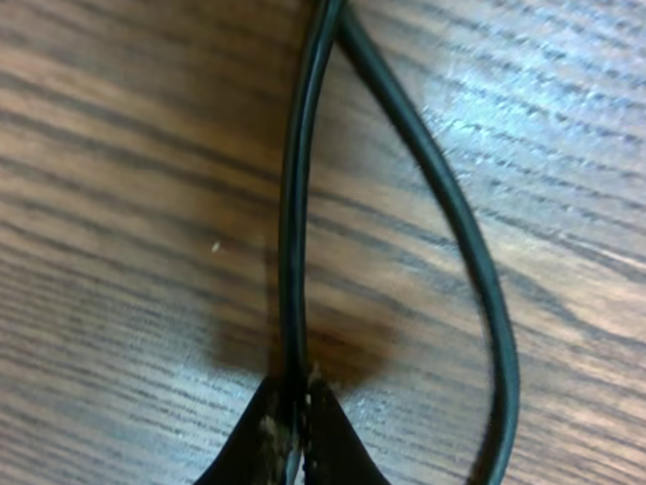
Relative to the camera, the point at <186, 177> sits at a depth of 8.4 centimeters.
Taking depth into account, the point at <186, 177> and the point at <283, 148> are 1.9 centimeters apart.
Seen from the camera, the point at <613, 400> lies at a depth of 9.6 centimeters.
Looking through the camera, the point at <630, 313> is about 9.0 centimeters away.
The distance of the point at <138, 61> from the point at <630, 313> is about 10.5 centimeters.
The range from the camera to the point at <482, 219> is 8.6 centimeters.
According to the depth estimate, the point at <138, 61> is 7.9 centimeters from the camera.
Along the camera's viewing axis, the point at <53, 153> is 8.4 centimeters out.
